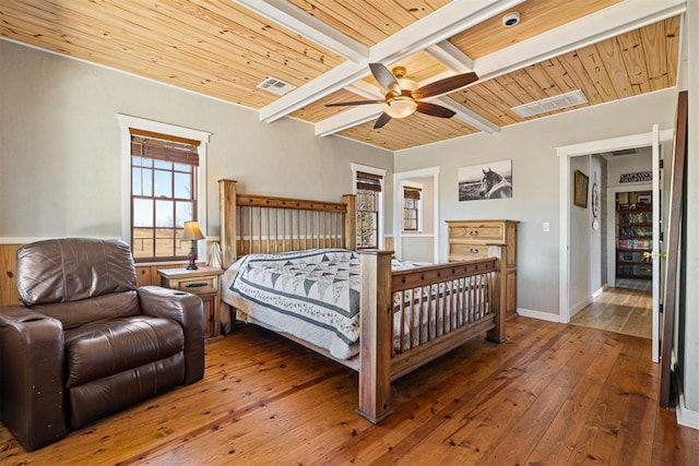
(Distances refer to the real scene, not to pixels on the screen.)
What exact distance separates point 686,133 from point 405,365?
2.43 meters

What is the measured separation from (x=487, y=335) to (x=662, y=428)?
1.52m

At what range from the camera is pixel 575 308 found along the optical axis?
457cm

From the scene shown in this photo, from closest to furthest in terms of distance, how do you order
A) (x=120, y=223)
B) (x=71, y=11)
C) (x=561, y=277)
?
1. (x=71, y=11)
2. (x=120, y=223)
3. (x=561, y=277)

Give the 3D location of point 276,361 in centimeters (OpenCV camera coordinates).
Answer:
(-62, 110, 288)

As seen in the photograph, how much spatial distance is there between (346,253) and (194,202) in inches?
74.9

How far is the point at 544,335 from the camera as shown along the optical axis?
359 centimetres

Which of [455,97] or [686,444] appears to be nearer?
[686,444]

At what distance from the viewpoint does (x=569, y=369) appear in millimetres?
2711

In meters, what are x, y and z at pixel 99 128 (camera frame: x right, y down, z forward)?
(-2.29, -0.96, 3.09)

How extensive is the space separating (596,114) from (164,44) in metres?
4.49

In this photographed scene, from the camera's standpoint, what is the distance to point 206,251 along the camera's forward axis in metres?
3.77

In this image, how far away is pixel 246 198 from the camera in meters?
3.94

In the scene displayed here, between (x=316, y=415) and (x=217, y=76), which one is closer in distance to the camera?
(x=316, y=415)

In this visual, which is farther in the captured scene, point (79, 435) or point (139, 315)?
point (139, 315)

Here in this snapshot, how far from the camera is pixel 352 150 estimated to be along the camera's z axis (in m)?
5.31

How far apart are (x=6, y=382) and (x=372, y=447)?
80.0 inches

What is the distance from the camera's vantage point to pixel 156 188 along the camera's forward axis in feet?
11.5

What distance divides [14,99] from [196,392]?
274 cm

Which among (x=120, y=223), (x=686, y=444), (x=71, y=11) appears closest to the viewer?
(x=686, y=444)

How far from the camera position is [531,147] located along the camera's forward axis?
439cm

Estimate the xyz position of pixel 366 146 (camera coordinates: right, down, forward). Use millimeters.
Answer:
(279, -1420, 5527)

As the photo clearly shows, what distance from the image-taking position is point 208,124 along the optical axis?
375cm
